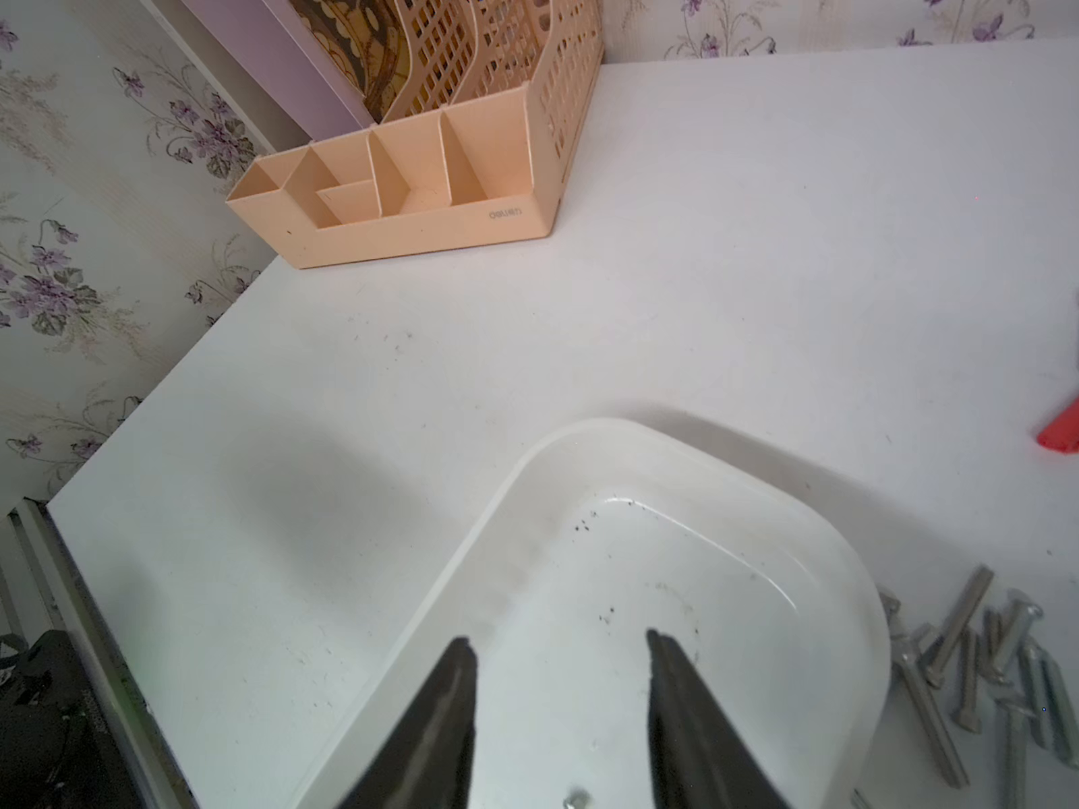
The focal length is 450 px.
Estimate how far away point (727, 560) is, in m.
0.231
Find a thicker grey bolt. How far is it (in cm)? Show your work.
Position in the image: (935, 669)
Opposite edges: (929, 684), (985, 566)
Span in pixels = sqrt((985 - 929)^2 + (684 - 566)^2) = 131 px
Real span: about 5.5 cm
Distance from the camera = focal length * real span / span in pixels = 450 * 5.5 / 131 = 18.9 cm
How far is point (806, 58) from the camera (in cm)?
41.6
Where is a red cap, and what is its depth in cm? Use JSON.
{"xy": [1069, 431], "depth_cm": 20.8}
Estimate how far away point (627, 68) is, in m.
0.509
